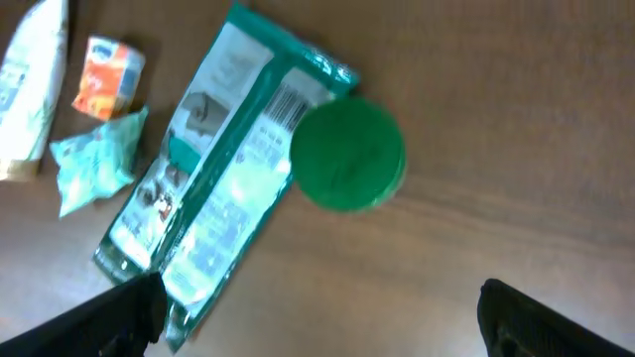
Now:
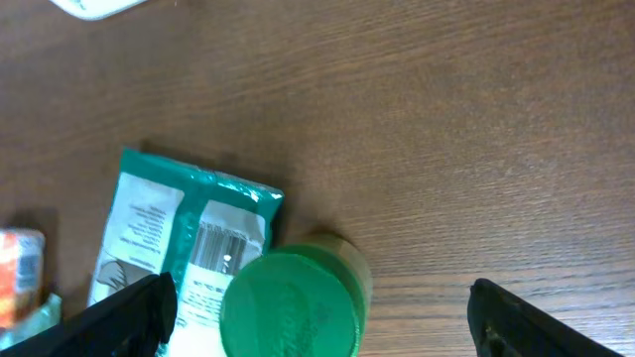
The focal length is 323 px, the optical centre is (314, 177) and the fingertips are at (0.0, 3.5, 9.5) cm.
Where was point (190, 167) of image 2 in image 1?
[286, 34]
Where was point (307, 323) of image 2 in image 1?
[360, 155]
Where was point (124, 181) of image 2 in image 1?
[226, 30]
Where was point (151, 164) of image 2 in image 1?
[253, 22]
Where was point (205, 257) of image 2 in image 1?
[276, 112]
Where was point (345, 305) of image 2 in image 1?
[394, 151]
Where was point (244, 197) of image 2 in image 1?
[323, 73]
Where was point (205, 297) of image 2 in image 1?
[266, 144]
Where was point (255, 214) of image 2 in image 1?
[328, 90]
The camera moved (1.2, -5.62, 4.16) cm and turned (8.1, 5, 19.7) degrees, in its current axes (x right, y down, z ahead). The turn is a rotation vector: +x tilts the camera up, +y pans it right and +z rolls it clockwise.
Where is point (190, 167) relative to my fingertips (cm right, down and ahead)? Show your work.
In image 1: (286, 34)
Lens distortion: small
With the camera's turn undone = (286, 34) rotated by (-8.1, -5, -19.7) degrees = (222, 105)
Disparity in y = 105 - 167 = -62 px
Pixels from centre = 105 - 177 = -72 px
Depth = (focal length * move down - pixels from centre * move ahead) / disparity = (323 * (-5.62) - (-72) * 4.16) / (-62) = (-1815.26 - (-299.52)) / (-62) = -1515.74 / (-62) = 24.4 cm
Right of the camera = (x - centre x) * depth / focal length = (190 - 314) * 24.4 / 323 = -9.4 cm
Down from the camera = (y - centre y) * depth / focal length = (167 - 177) * 24.4 / 323 = -0.8 cm
Offset = (right, down, depth) - fingertips = (-9.4, -0.8, 24.4) - (0.0, 3.5, 9.5) = (-9.4, -4.3, 14.9) cm
Between the fingers? no
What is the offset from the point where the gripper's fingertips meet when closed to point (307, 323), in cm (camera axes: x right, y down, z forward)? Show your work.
In image 1: (360, 155)
Lens distortion: small
With the camera's turn undone = (360, 155) rotated by (-8.1, -5, -19.7) degrees = (330, 191)
Disparity in y = 191 - 323 = -132 px
Pixels from centre = 191 - 177 = 14 px
Depth = (focal length * move down - pixels from centre * move ahead) / disparity = (323 * (-5.62) - 14 * 4.16) / (-132) = (-1815.26 - 58.24) / (-132) = -1873.5 / (-132) = 14.2 cm
Right of the camera = (x - centre x) * depth / focal length = (307 - 314) * 14.2 / 323 = -0.3 cm
Down from the camera = (y - centre y) * depth / focal length = (323 - 177) * 14.2 / 323 = 6.4 cm
Offset = (right, down, depth) - fingertips = (-0.3, 6.4, 14.2) - (0.0, 3.5, 9.5) = (-0.3, 2.9, 4.7) cm
Between the fingers? no
